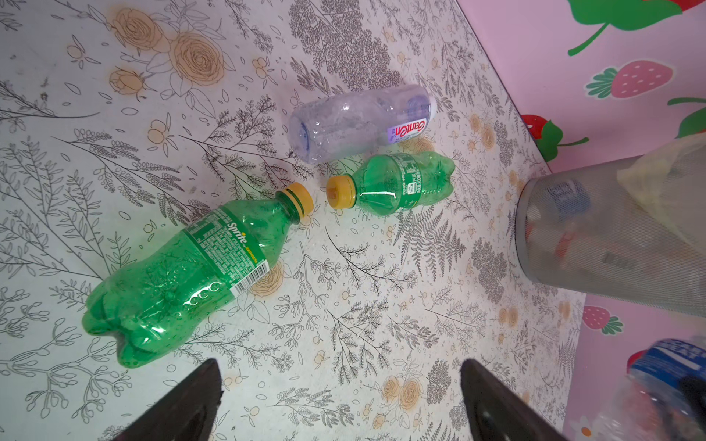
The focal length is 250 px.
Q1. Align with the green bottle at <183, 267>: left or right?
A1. Left for the green bottle at <183, 267>.

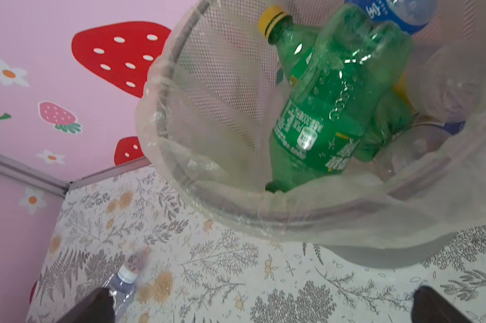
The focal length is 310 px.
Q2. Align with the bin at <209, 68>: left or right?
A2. Left for the bin at <209, 68>.

